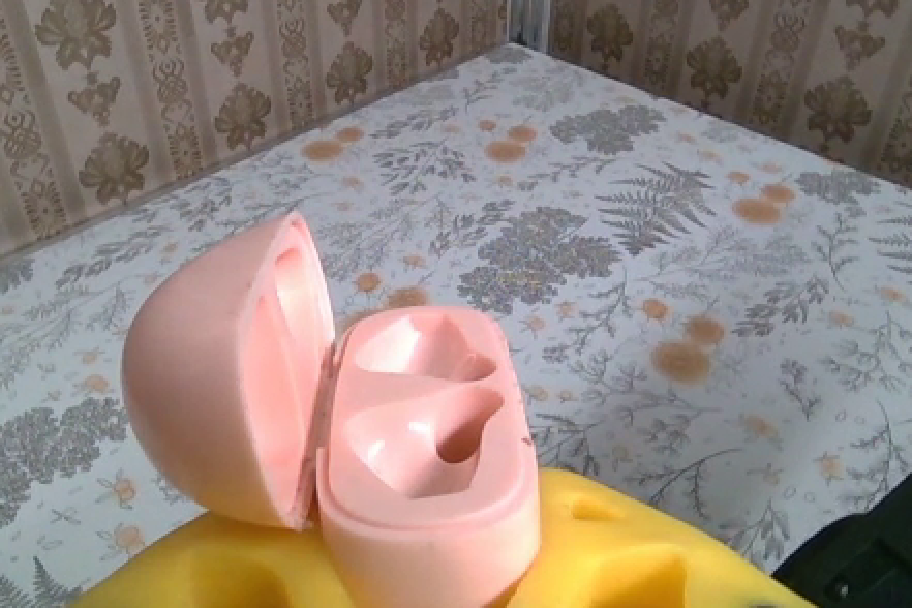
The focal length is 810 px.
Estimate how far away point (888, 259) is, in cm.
65.5
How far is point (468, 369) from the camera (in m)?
0.10
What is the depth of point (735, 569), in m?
0.07
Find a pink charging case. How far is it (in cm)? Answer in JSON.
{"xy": [398, 424], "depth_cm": 8.1}
